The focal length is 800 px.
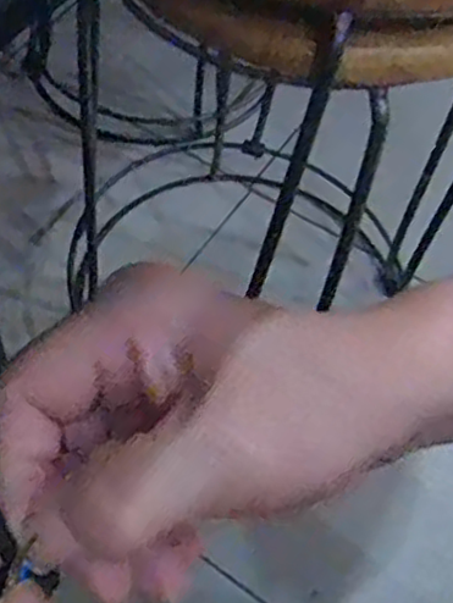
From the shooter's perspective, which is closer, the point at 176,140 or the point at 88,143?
the point at 88,143

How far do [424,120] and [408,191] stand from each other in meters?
0.096

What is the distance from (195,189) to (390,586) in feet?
1.515

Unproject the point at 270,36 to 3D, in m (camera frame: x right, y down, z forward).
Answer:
(0.023, -0.137, 0.404)

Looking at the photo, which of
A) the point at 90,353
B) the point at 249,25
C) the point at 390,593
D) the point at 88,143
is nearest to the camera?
the point at 90,353

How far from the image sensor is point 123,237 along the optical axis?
2.866 feet

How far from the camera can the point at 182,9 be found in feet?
1.373

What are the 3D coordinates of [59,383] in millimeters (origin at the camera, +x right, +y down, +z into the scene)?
(-45, 22, 216)

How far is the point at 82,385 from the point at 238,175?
0.761m

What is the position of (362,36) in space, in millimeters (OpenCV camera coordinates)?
(67, -132, 394)

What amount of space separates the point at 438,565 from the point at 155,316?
1.944 feet

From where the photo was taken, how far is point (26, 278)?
2.854 feet

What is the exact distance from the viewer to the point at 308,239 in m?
0.930

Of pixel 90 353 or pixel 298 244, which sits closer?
pixel 90 353

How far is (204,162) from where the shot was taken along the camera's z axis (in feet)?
3.129

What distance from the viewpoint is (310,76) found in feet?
1.369

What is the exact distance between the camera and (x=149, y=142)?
0.996m

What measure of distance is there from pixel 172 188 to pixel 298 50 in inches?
21.36

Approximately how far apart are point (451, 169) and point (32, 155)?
0.490 meters

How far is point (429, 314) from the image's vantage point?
0.259m

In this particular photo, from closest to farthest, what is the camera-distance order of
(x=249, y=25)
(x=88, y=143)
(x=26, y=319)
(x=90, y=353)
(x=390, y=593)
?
(x=90, y=353) < (x=249, y=25) < (x=88, y=143) < (x=390, y=593) < (x=26, y=319)

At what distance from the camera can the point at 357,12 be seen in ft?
1.258

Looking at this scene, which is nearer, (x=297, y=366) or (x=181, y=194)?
(x=297, y=366)
